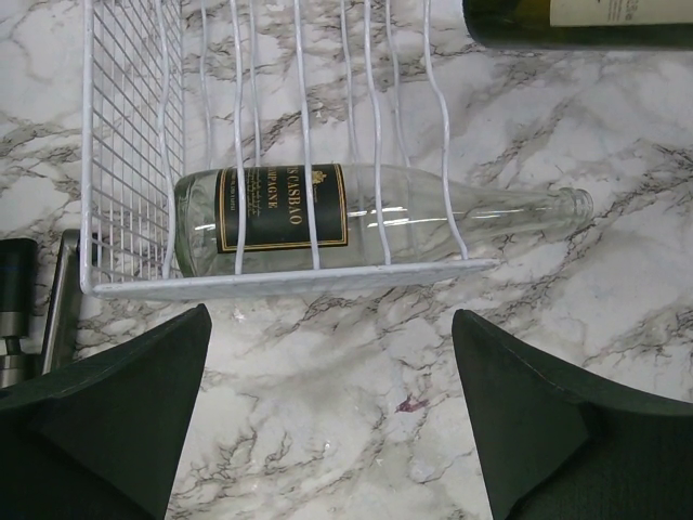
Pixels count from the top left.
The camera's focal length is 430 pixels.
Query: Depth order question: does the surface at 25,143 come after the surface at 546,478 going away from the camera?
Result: yes
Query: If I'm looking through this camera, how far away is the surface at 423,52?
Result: Looks like 0.381 m.
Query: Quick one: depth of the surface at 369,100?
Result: Maybe 0.372 m.
